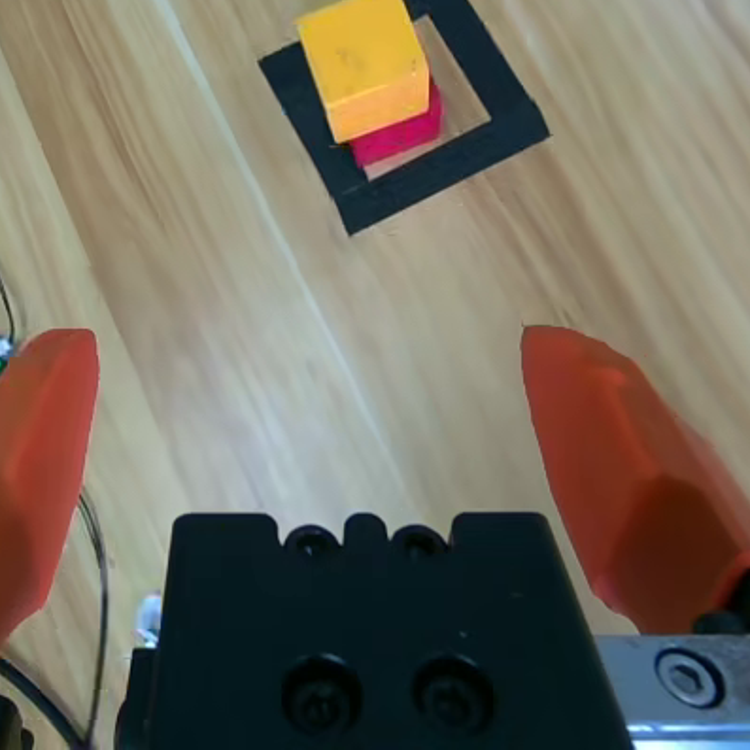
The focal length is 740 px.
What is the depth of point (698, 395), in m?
0.307
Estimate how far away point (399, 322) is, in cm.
33.5
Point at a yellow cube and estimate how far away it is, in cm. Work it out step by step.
Location: (367, 61)
Edge pixels: (344, 0), (390, 126)
Apparent size = √((390 - 344)² + (126 - 0)²) = 134 px
Physical size ≈ 5.1 cm
Distance from the camera = focal length · physical size / apparent size = 740 · 5.1 / 134 = 28.2 cm
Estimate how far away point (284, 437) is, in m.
0.336
